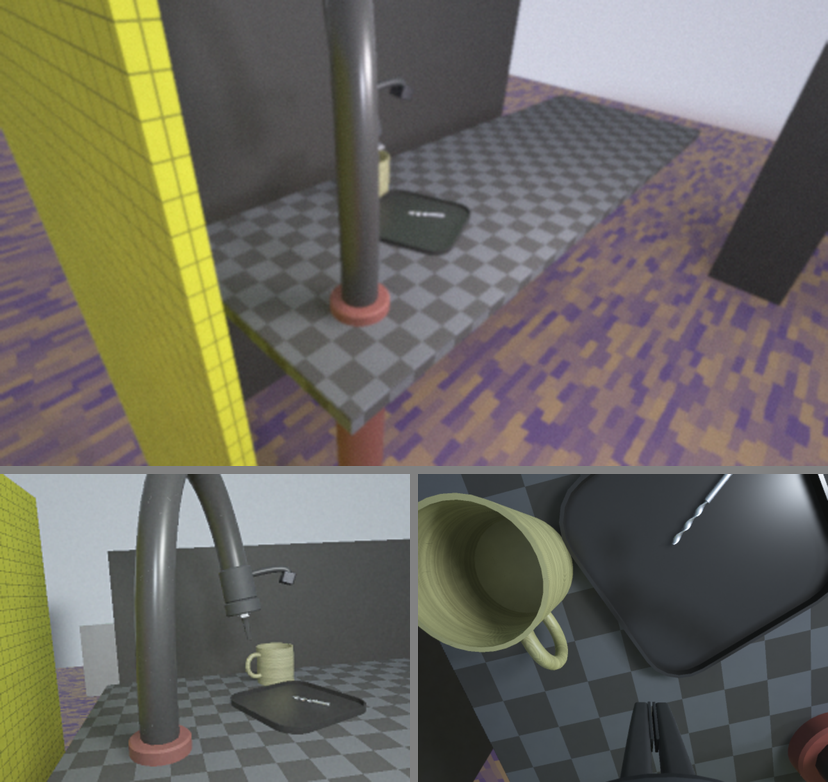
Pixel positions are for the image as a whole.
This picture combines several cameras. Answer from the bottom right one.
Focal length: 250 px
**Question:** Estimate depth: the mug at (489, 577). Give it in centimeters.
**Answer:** The camera is 21.5 centimeters from the mug at (489, 577).

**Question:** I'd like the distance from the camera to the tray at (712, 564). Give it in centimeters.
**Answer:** I'd estimate 21.8 centimeters.

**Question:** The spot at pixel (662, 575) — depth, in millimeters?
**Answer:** Around 220 millimeters.

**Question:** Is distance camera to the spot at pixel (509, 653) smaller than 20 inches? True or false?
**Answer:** True.

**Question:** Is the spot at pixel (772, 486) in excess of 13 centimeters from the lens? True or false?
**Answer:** True.

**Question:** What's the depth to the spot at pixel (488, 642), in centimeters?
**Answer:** It's about 15.6 centimeters away.

